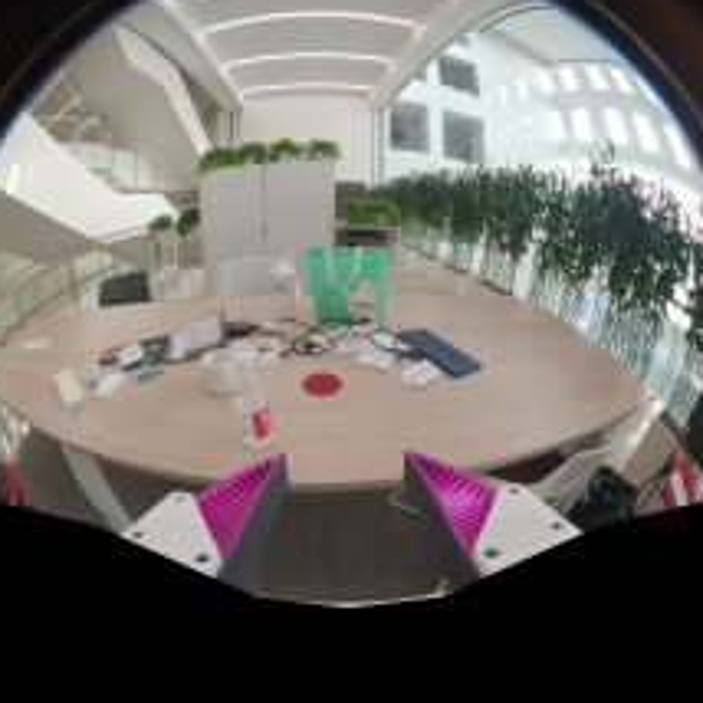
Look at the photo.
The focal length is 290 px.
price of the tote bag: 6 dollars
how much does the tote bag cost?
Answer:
the tote bag costs 6 dollars.
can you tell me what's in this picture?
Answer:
a fisheye view from above a gripper with pink-lined fingers, facing a wooden table with bottles, a cup, cables and a bag on it, in a bright indoor space with lots of plants.
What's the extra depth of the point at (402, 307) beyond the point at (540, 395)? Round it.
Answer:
About 55 cm further away.
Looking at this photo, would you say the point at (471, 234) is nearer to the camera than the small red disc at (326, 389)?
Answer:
No
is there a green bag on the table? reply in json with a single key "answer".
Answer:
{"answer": "yes"}
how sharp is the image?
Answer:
a bit blurry and low-res
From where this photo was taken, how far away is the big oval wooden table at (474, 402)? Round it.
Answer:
Approximately 60 cm.
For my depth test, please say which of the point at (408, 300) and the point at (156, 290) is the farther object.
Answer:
It would be the point at (156, 290).
